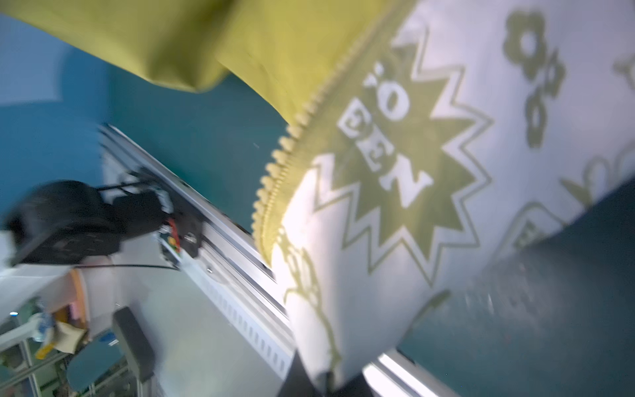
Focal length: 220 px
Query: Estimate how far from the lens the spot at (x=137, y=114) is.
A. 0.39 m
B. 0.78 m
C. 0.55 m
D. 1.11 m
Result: A. 0.39 m
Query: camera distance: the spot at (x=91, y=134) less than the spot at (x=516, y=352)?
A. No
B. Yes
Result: A. No
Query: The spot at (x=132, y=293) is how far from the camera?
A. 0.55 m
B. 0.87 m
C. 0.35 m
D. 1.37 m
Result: A. 0.55 m
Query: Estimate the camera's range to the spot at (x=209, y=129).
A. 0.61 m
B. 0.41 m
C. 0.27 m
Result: C. 0.27 m
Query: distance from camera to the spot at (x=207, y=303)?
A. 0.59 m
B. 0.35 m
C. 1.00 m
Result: B. 0.35 m
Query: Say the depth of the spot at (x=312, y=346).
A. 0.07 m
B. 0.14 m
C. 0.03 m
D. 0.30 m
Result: A. 0.07 m
